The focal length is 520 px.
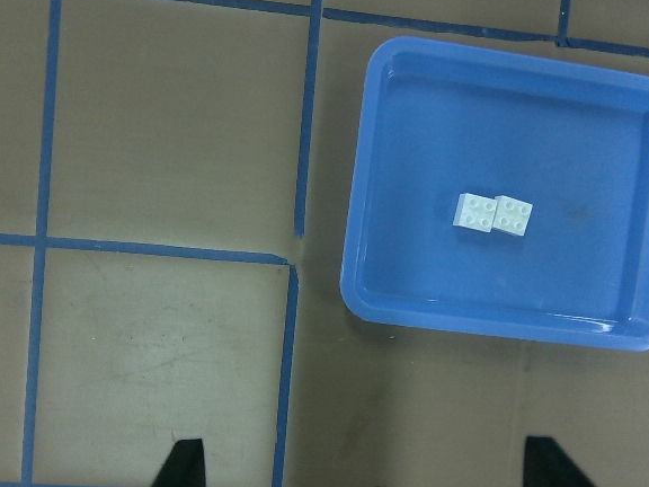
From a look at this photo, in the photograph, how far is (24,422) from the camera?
19.64 inches

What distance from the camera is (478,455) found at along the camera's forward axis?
1.745 feet

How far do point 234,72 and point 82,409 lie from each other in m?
0.357

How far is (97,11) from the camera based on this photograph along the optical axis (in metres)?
0.494

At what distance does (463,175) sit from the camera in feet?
1.715

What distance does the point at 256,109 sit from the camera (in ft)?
1.664

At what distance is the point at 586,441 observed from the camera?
540mm

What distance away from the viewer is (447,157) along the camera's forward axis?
521 millimetres

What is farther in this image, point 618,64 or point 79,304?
point 618,64

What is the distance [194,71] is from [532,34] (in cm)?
33.5

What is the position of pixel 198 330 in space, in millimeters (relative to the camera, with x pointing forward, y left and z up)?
(509, 123, -85)

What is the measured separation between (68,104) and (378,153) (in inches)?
11.69

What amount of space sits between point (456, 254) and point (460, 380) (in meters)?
0.129

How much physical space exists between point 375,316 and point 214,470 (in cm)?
22.3

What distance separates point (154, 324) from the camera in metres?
0.505

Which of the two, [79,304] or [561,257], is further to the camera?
[561,257]

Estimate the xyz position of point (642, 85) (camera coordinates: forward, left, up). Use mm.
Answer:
(504, -307, 153)

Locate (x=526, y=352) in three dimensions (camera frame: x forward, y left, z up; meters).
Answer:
(0.533, -0.207, -0.112)

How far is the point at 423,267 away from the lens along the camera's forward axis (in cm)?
52.2

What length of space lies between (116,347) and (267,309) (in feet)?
0.490
